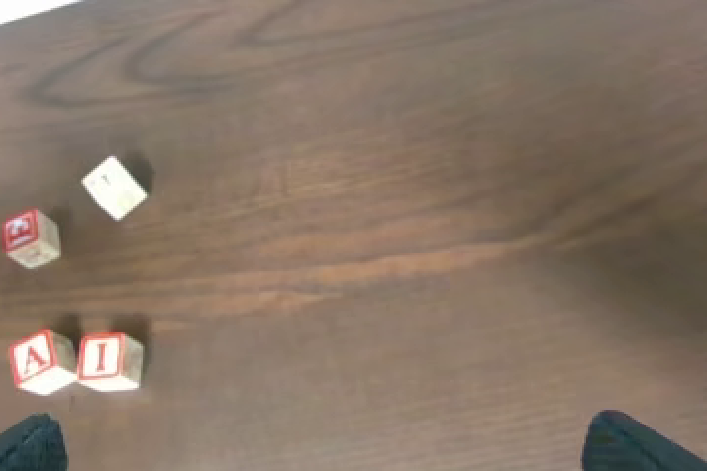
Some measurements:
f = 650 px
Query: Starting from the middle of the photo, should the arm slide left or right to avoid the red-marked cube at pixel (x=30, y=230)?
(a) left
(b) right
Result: b
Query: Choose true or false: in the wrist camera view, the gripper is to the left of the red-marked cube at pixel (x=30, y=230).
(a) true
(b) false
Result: b
